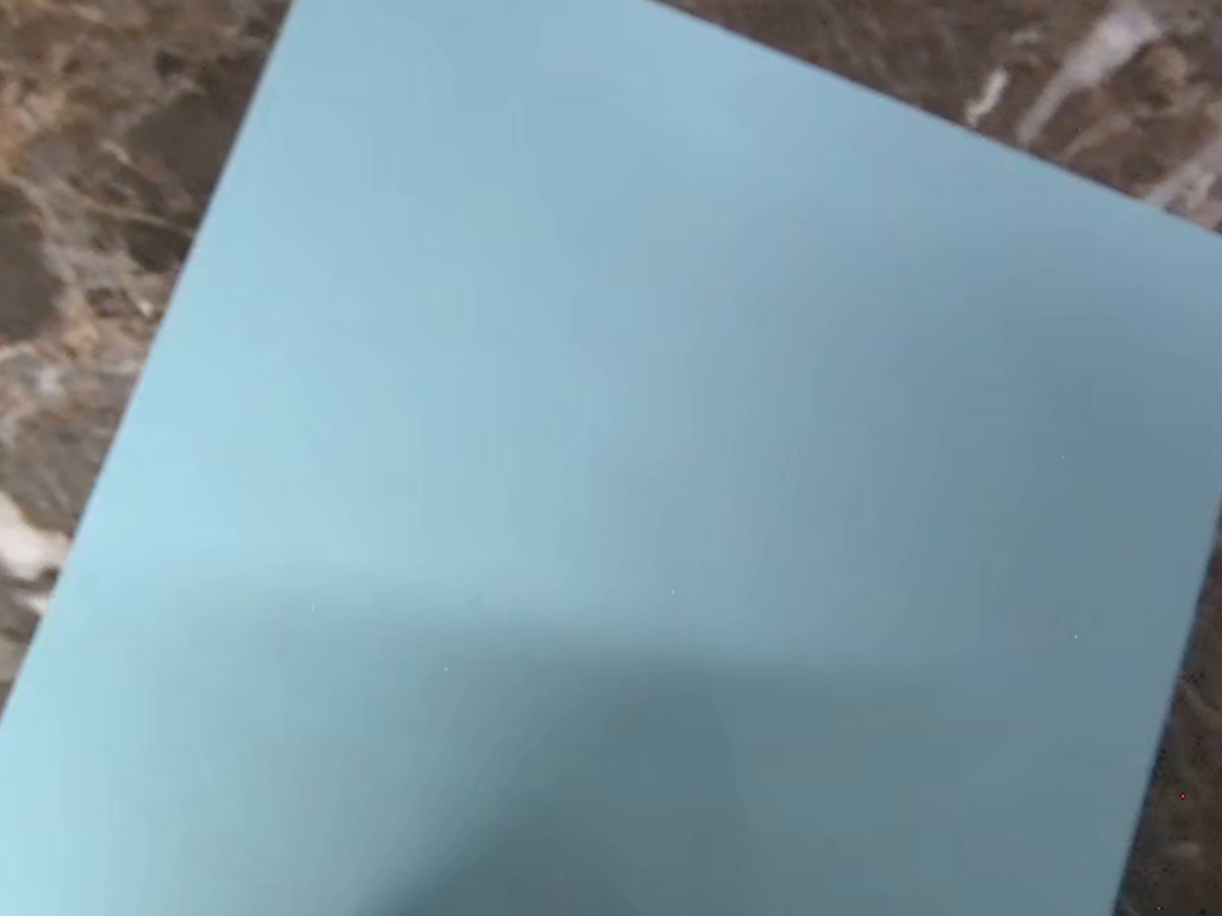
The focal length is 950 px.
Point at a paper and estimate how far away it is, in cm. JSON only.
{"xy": [623, 462], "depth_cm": 10.8}
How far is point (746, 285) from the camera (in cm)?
11.1
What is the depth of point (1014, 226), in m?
0.114
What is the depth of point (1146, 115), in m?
0.116
